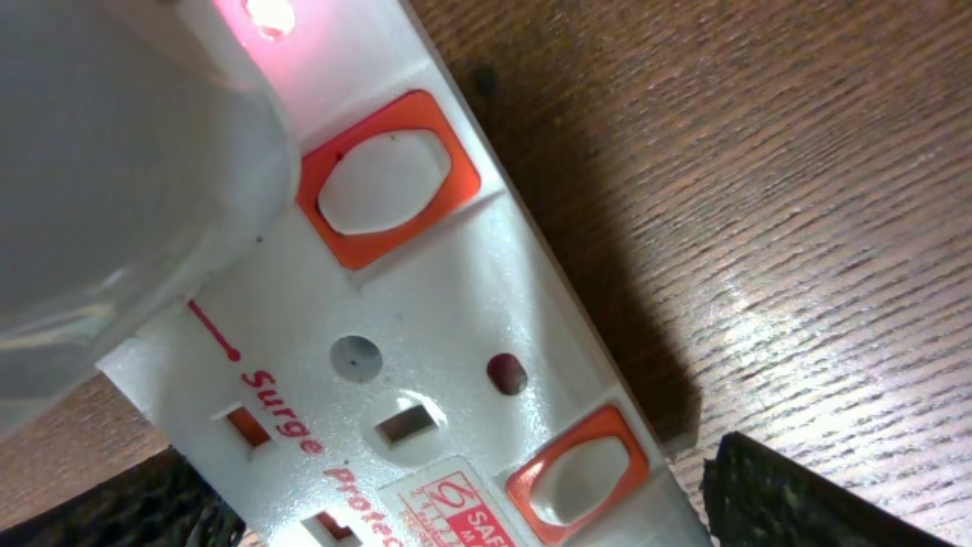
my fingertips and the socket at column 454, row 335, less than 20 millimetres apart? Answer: Nope
